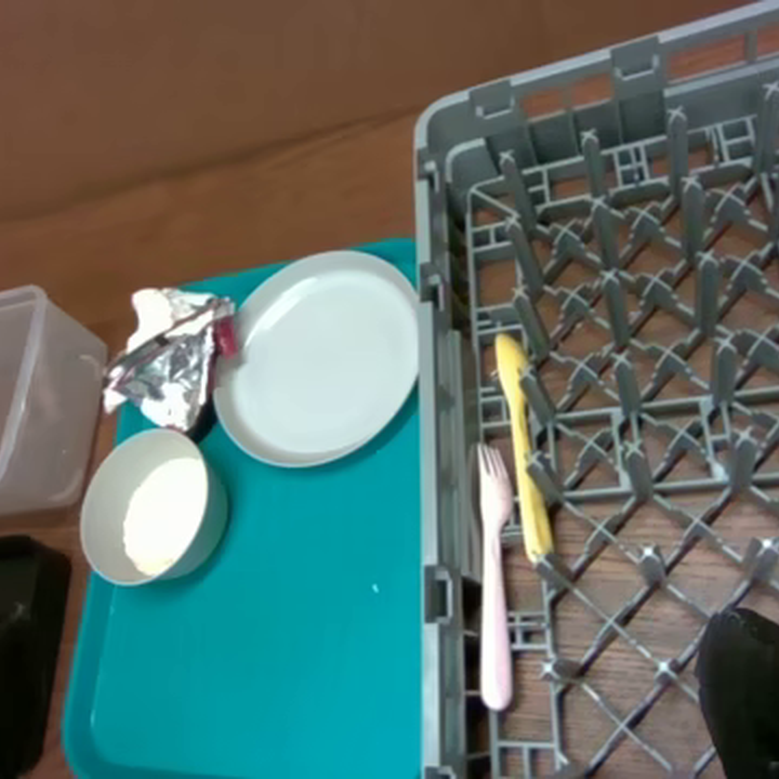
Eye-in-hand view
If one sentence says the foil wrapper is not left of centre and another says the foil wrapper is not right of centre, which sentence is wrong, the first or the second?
the first

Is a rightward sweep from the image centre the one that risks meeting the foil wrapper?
no

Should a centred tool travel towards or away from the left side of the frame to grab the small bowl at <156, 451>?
towards

